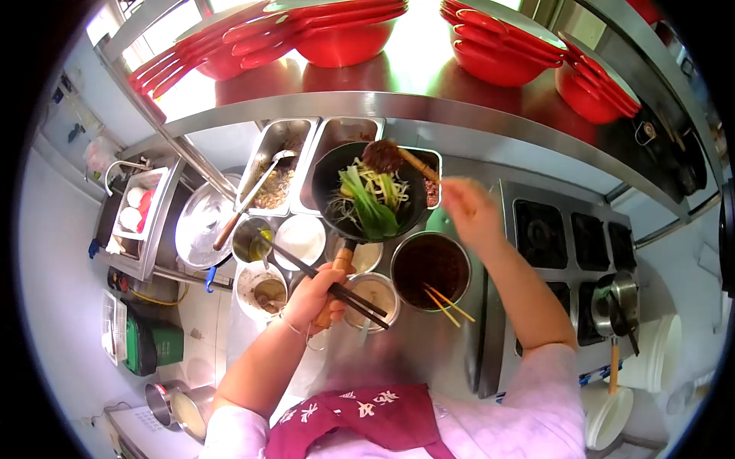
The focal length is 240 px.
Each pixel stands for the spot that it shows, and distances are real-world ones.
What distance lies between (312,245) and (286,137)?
396 millimetres

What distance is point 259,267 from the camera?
551 millimetres

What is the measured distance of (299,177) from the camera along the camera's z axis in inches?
21.54

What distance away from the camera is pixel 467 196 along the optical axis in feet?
0.91

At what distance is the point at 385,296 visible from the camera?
56.9 centimetres

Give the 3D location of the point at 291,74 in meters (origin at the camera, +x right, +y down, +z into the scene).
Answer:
(-0.136, -0.252, 0.276)

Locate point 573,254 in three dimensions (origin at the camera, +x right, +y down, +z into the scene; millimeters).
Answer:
(562, 43, 517)

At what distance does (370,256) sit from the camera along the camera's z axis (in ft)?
1.94

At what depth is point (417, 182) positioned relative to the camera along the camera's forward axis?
469mm

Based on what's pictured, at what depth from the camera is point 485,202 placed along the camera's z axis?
10.81 inches

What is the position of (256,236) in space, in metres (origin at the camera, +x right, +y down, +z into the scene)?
(-0.371, -0.009, 0.639)

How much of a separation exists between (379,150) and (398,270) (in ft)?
1.10

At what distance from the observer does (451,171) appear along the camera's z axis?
29.15 inches

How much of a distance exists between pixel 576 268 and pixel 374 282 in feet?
1.92

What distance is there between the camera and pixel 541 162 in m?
0.63
